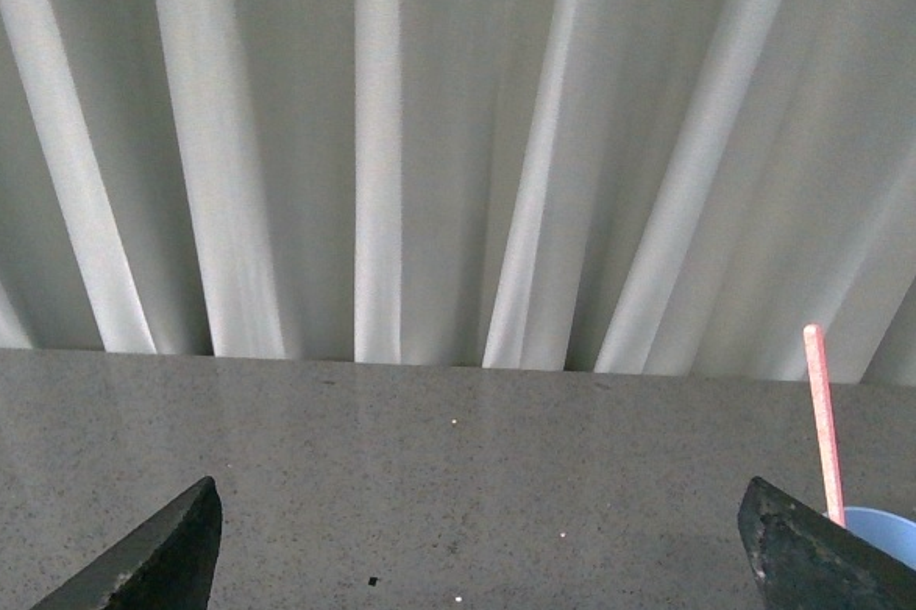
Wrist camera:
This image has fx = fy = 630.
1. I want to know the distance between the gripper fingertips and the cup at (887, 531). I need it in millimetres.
Close to 346 mm.
